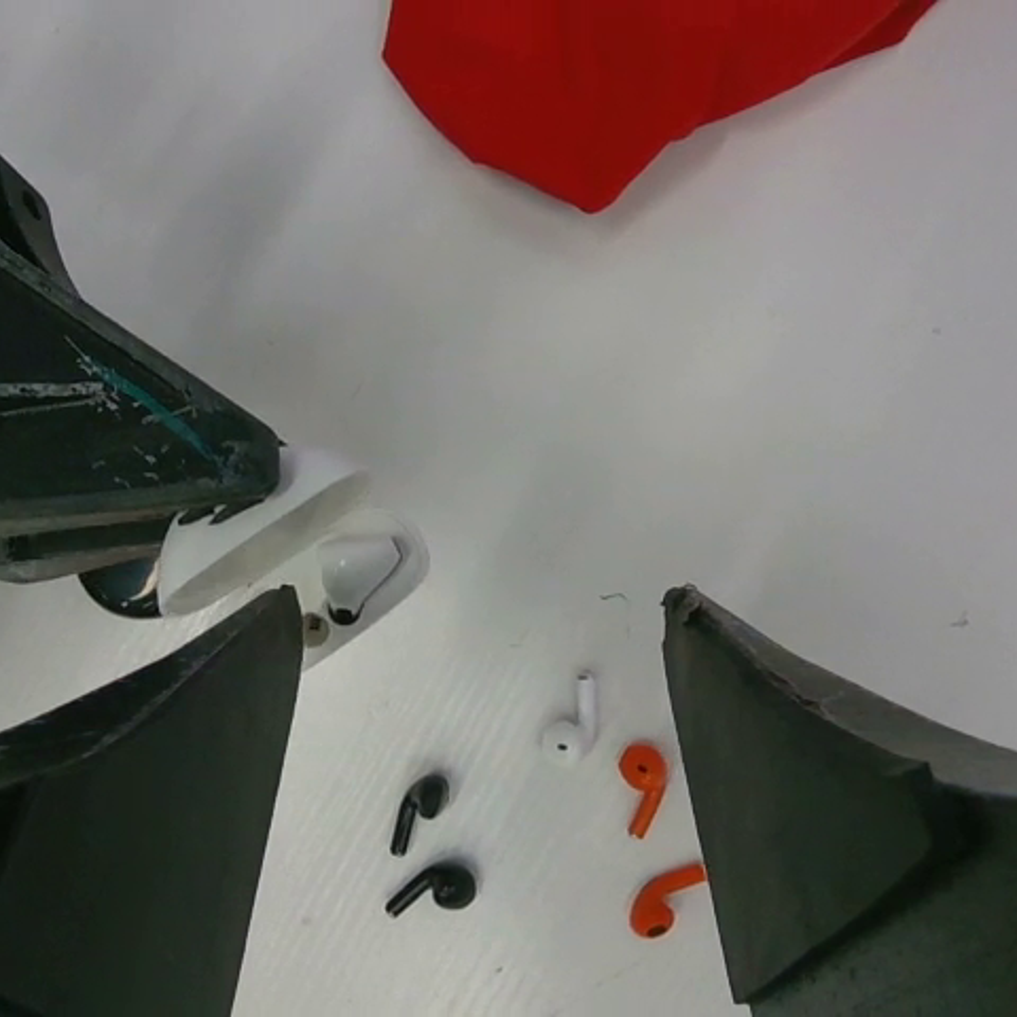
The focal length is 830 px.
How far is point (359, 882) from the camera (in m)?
0.29
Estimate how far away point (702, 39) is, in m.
0.27
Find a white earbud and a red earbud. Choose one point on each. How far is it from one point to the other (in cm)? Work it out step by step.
White earbud: pixel (568, 740), depth: about 29.2 cm
Red earbud: pixel (653, 916), depth: about 27.8 cm
Difference across the image: about 6.3 cm
Depth difference = 29.2 - 27.8 = 1.4 cm
Straight-line distance = sqrt(difference across the image^2 + depth difference^2) = sqrt(6.3^2 + 1.4^2) = 6.5 cm
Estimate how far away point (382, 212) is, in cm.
31.8
